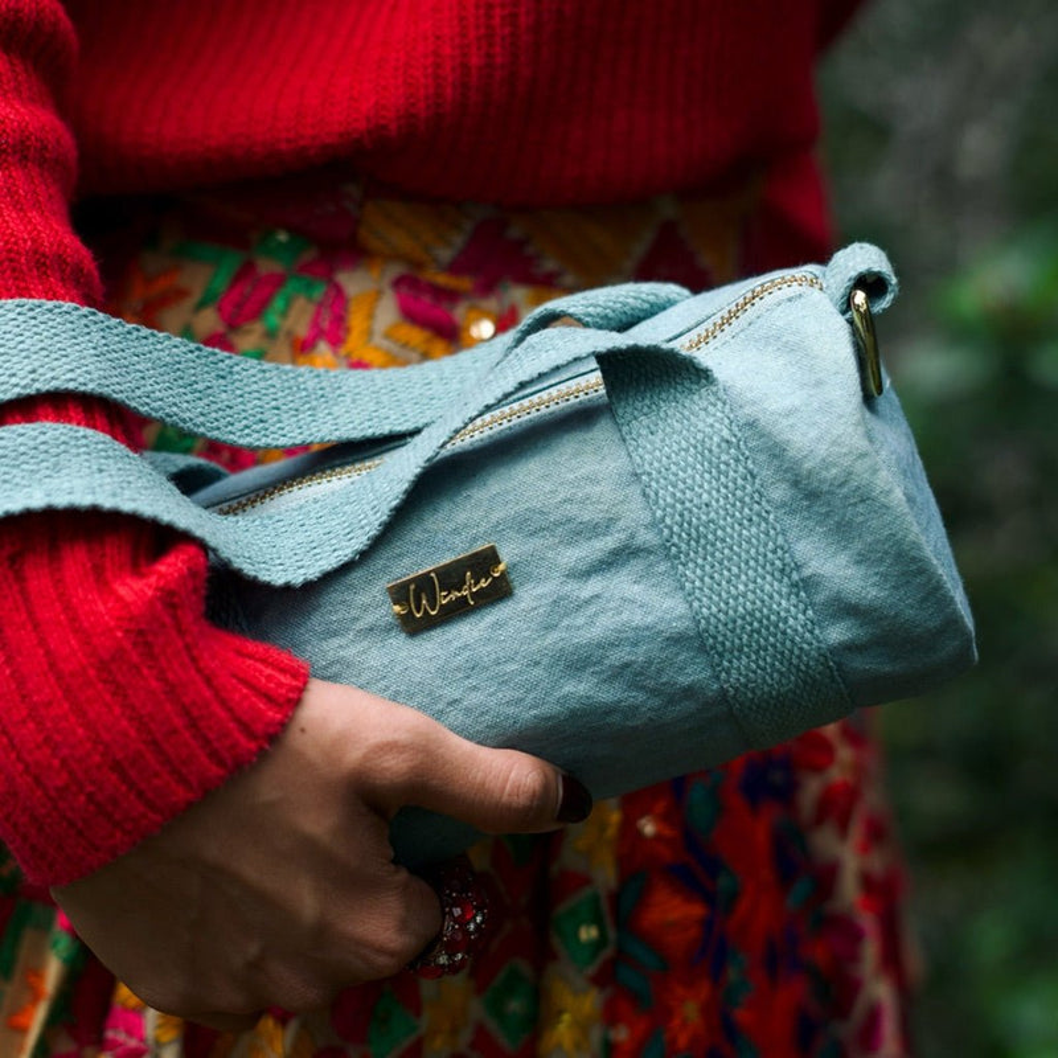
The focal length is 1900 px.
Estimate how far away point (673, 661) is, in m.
0.489
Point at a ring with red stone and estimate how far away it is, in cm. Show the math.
Position in the image: (455, 921)
Edges: (443, 976), (466, 857)
Size in pixels = sqrt((466 - 443)^2 + (976 - 857)^2) = 121 px
Physical size: about 3.2 cm
Depth = focal length * physical size / size in pixels = 1900 * 3.2 / 121 = 50.2 cm
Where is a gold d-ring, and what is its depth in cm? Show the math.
Position in the image: (866, 343)
Edges: (857, 287), (874, 396)
Size in pixels = sqrt((874 - 857)^2 + (396 - 287)^2) = 110 px
Physical size: about 2.9 cm
Depth = focal length * physical size / size in pixels = 1900 * 2.9 / 110 = 50.1 cm
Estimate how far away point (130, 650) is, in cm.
45.5
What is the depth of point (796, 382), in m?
0.490
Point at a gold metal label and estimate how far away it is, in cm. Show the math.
Position in the image: (450, 589)
Edges: (393, 611), (505, 566)
Size in pixels = sqrt((505 - 393)^2 + (611 - 566)^2) = 121 px
Physical size: about 3.1 cm
Depth = focal length * physical size / size in pixels = 1900 * 3.1 / 121 = 48.7 cm
